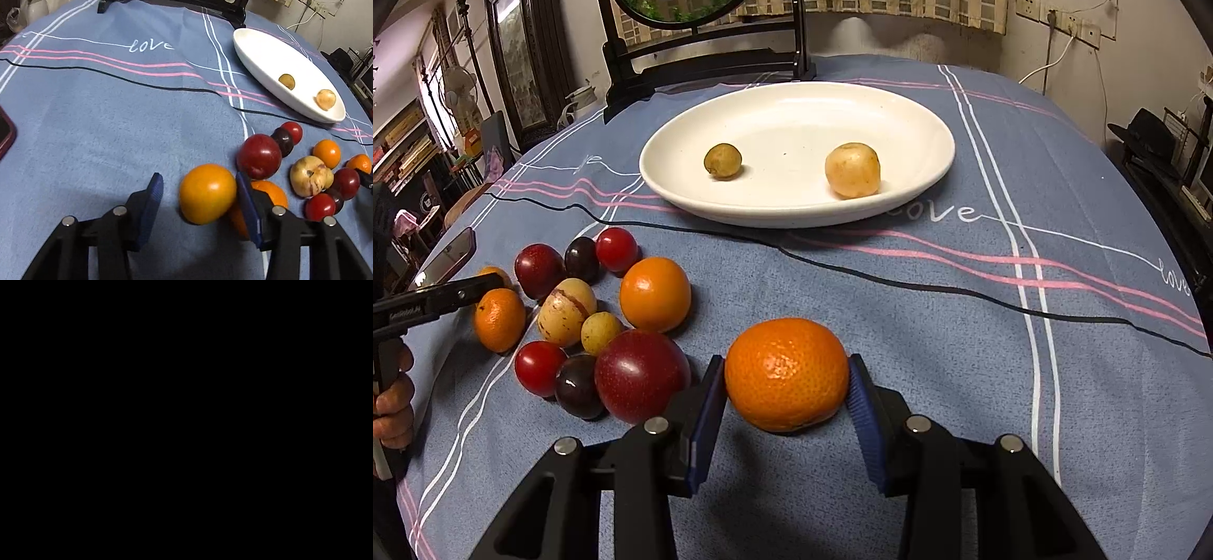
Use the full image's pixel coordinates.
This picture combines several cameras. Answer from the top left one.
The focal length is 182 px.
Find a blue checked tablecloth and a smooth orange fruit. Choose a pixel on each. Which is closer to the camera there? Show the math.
Blue checked tablecloth: pixel (109, 119), depth: about 14.5 cm
Smooth orange fruit: pixel (207, 198), depth: about 10.0 cm
Depths: 10.0 < 14.5
Closer to the camera: smooth orange fruit
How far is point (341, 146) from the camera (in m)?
0.229
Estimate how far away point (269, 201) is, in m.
0.081
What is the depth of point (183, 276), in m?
0.088
